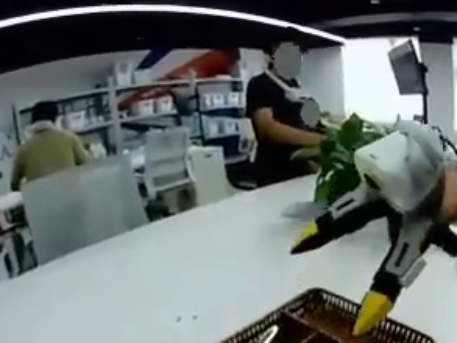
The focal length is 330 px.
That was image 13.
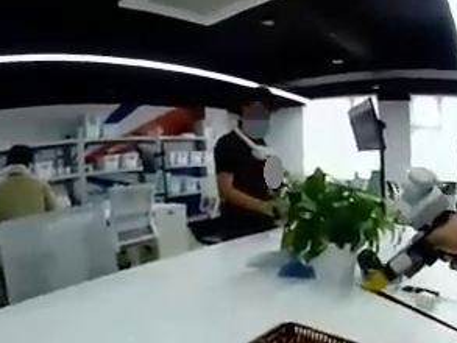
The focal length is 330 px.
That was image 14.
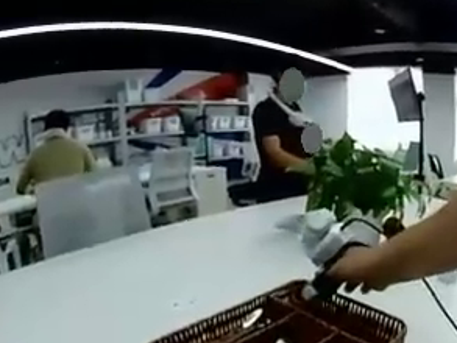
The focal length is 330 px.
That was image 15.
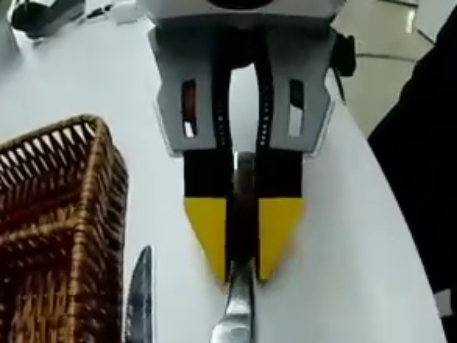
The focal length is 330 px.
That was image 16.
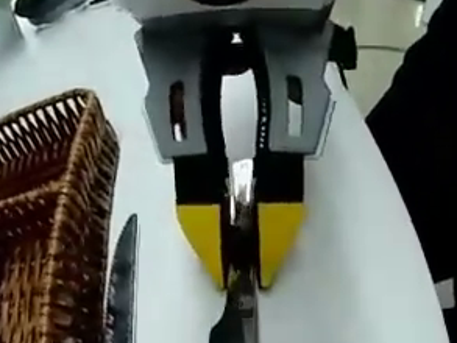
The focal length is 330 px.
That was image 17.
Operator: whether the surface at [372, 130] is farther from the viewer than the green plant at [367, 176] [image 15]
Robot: yes
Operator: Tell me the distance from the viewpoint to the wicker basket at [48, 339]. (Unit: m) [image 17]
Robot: about 0.11 meters
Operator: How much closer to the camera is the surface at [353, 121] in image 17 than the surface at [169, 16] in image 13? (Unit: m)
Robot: 4.83 meters
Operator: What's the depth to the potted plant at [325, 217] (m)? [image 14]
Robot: about 0.87 meters
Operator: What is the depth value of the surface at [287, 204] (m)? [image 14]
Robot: about 0.95 meters
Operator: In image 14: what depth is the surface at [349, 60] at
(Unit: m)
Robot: about 4.77 meters
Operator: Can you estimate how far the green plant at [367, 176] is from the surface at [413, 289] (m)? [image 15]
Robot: about 0.32 meters
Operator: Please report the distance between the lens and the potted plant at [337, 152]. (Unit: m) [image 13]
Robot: about 0.82 meters
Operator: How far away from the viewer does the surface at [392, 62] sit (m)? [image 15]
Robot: about 5.38 meters
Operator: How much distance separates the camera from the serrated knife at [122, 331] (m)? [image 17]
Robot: about 0.16 meters
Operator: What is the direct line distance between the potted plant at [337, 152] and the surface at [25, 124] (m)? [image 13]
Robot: about 5.07 meters
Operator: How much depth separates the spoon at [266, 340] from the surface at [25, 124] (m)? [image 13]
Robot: about 4.03 meters
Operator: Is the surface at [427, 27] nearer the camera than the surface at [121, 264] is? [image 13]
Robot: no
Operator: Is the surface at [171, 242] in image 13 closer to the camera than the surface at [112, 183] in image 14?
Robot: yes
